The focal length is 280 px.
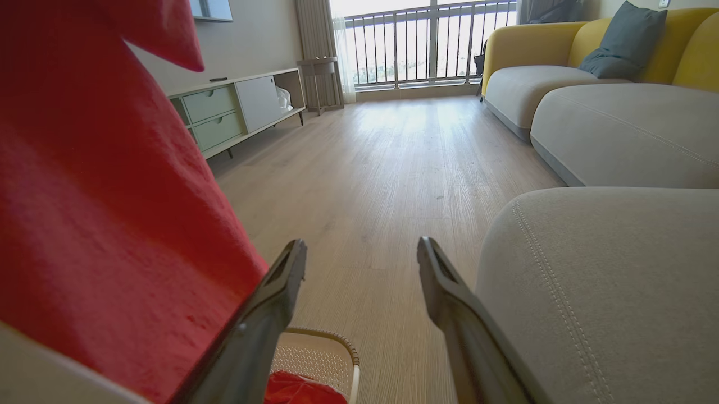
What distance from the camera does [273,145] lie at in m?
2.159

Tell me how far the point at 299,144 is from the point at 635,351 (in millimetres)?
2088

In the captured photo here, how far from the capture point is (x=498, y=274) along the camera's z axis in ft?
1.421

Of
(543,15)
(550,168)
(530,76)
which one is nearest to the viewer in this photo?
(550,168)

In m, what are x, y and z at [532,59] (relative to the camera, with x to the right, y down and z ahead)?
(1.362, -1.121, 2.150)

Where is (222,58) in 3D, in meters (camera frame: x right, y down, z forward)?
(-1.023, -1.087, 2.081)

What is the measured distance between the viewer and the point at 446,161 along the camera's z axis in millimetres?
1506

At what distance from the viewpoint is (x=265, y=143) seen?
2.242m

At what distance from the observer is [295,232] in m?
1.071

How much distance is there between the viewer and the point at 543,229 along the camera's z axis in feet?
1.223

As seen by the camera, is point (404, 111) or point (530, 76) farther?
point (404, 111)

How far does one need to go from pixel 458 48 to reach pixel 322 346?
11.588 feet

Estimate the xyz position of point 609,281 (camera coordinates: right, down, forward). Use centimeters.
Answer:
(24.5, 7.8, 26.6)

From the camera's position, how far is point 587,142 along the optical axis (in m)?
0.918

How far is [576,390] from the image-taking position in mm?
220

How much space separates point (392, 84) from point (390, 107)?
64.5cm

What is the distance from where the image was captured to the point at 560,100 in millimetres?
1133

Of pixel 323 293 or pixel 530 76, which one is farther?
pixel 530 76

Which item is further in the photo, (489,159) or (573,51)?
(573,51)

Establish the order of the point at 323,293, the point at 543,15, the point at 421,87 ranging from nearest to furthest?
the point at 323,293
the point at 543,15
the point at 421,87

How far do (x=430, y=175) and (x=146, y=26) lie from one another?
52.56 inches

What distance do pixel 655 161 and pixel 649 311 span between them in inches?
25.72

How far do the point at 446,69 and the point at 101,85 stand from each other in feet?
12.030
